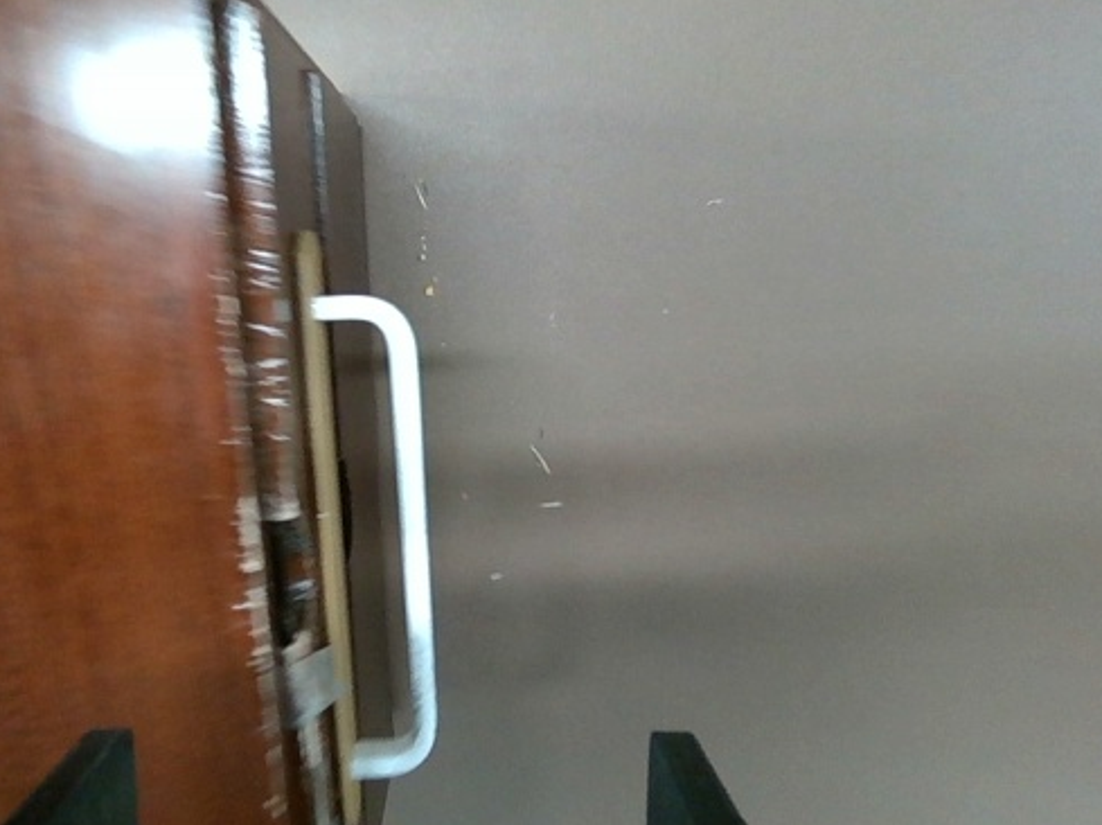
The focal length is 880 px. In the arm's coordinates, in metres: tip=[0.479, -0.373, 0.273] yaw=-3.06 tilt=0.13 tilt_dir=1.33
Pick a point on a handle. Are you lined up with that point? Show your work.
Handle: pixel (411, 535)
Spot straight below the gripper: (450, 431)
Error right in the picture ≈ -0.007 m
Error up in the picture ≈ -0.002 m
Picture right, in the arm's axes = (cos(yaw), sin(yaw)) = (cos(-3.06), sin(-3.06)) = (-0.997, -0.082)
Picture up, in the arm's axes = (-sin(yaw), cos(yaw)) = (0.082, -0.997)
Move = error right × picture right + error up × picture up = -0.007 × (-0.997, -0.082) + (-0.002) × (0.082, -0.997) = (0.007, 0.003) m
New position = tip + move = (0.479, -0.373) + (0.007, 0.003) = (0.486, -0.370) m
Distance to move = √(0.007² + 0.003²) = 0.008 m
Lined up (within 0.02 m)? 0.008 < 0.02, so yes
